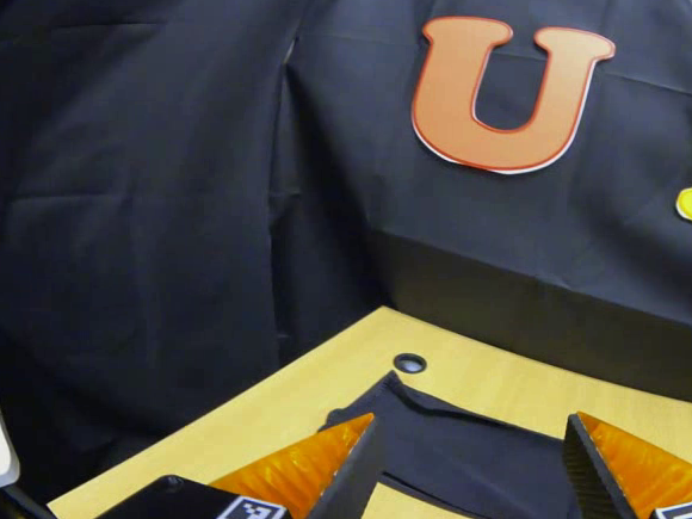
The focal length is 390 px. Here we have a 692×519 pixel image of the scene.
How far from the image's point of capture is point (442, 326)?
2.309ft

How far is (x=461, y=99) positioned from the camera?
56.7cm

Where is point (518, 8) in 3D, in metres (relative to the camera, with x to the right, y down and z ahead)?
(0.239, -0.499, 0.478)

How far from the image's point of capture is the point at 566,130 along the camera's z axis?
47.7 centimetres

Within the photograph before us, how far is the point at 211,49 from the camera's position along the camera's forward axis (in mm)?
591

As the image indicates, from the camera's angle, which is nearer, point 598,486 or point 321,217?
point 598,486

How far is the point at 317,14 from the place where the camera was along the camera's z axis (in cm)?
65.1

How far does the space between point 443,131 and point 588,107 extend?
0.243 metres

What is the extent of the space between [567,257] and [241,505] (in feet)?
1.859

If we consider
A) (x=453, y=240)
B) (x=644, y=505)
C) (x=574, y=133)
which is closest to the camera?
(x=644, y=505)

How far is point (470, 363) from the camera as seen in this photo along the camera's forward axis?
596mm

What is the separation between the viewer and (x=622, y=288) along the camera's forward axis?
1.493 ft

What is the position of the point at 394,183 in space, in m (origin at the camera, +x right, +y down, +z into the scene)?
(0.080, -0.153, 0.662)

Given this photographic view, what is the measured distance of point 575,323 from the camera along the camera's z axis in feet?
1.700

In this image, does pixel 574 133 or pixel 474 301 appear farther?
pixel 474 301

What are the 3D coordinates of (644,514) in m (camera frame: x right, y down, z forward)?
(0.064, 0.074, 0.051)

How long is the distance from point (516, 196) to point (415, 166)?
0.185 metres

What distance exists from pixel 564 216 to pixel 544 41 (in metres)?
0.342

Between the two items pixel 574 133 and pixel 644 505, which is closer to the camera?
pixel 644 505

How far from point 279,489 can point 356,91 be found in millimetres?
708

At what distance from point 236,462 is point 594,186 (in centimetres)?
64.5

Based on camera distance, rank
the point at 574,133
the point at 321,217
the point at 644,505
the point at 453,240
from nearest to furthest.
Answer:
the point at 644,505 < the point at 574,133 < the point at 453,240 < the point at 321,217

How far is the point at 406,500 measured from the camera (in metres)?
0.341
